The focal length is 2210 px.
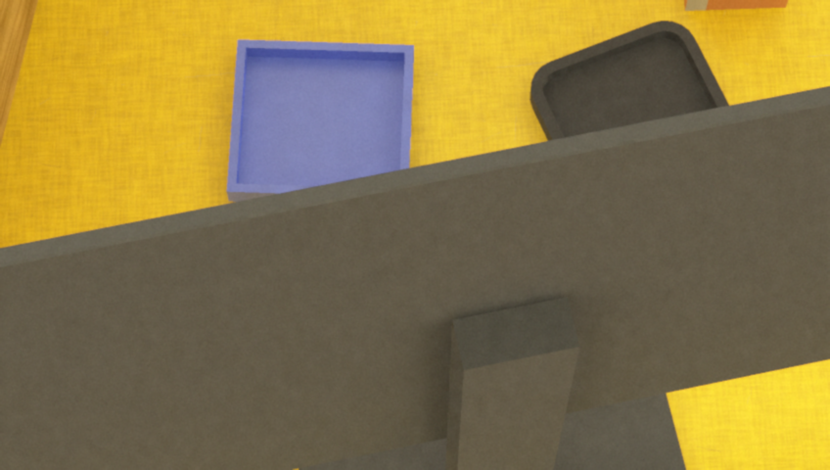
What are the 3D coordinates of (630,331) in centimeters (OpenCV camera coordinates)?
(10.8, 4.8, 110.6)

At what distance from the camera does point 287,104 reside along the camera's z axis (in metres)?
1.37

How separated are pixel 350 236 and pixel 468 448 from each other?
0.879 feet

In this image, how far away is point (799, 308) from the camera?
1131 millimetres

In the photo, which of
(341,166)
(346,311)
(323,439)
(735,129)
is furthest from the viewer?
(341,166)

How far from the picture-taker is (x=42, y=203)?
135.1cm

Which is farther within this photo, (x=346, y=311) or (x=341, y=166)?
(x=341, y=166)

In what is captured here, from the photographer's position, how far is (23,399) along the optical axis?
1008mm

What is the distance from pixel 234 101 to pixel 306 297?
41.7cm

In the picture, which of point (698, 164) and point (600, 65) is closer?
point (698, 164)

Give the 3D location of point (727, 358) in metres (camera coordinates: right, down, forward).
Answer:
(0.168, 0.067, 1.188)

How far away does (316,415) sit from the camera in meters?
1.13

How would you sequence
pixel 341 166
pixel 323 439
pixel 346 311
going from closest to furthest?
pixel 346 311, pixel 323 439, pixel 341 166

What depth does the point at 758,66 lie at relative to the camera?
138.4cm

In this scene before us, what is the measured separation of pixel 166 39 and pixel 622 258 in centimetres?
48.2

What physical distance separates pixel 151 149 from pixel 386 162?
14.6 cm

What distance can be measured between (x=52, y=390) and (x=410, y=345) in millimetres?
171

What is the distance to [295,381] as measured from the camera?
106.7 cm

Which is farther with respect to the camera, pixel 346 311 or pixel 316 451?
pixel 316 451

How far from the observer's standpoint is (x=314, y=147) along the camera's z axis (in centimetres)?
136.1

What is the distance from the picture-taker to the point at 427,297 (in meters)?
0.99

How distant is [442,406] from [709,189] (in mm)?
265

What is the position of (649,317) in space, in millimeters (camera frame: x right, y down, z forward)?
(116, 41, 1092)
